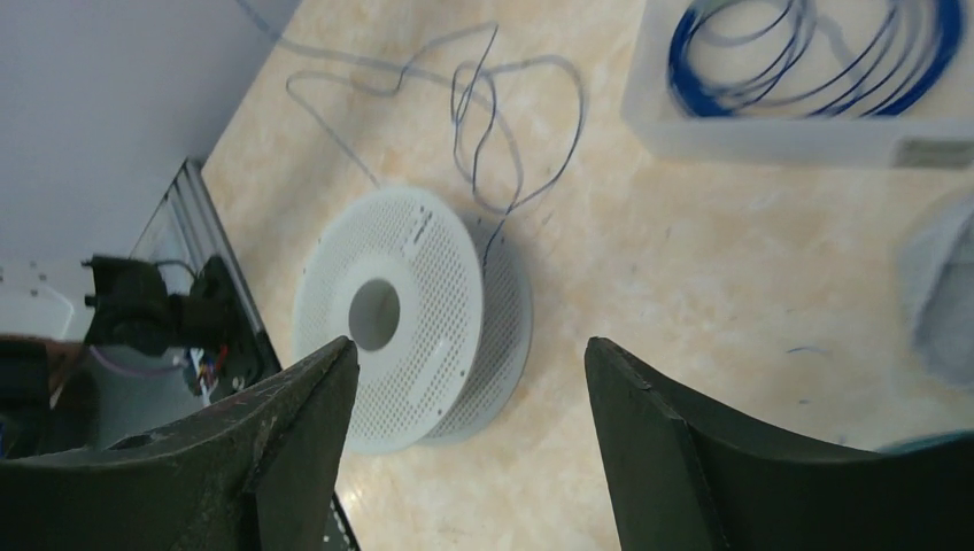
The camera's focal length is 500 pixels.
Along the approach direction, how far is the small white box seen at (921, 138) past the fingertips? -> about 0.111 meters
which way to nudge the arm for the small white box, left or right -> right
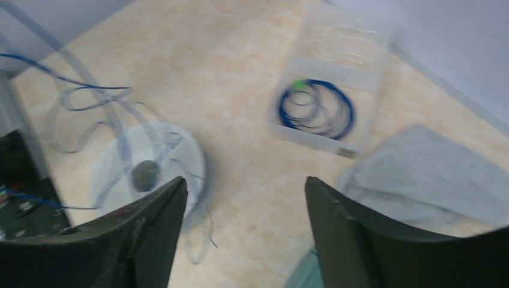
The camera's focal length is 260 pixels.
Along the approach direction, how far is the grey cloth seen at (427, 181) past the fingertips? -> about 0.127 meters
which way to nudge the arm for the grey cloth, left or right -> right
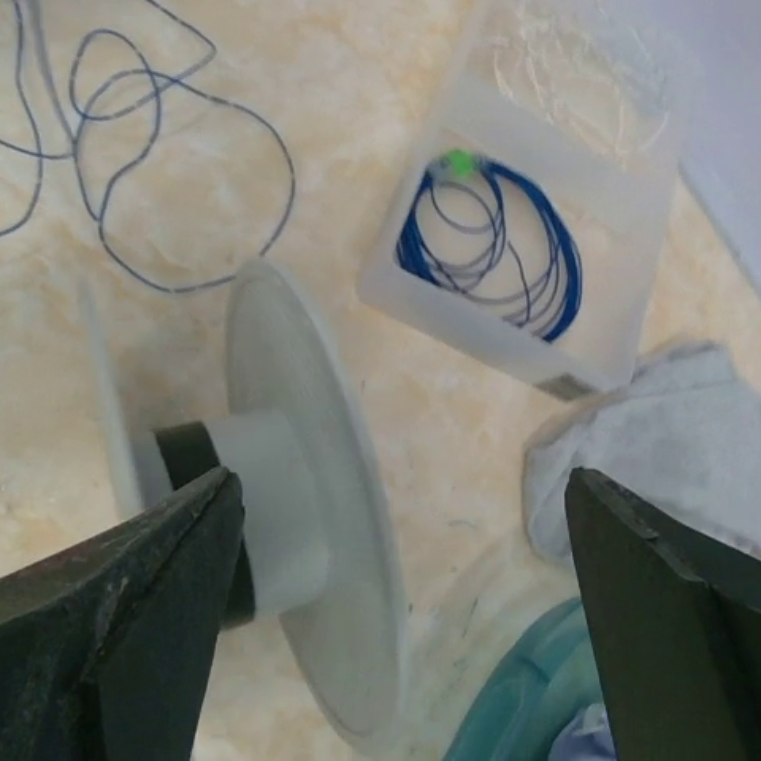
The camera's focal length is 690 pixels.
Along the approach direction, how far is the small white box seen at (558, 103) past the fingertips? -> about 0.417 meters
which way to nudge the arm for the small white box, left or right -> right
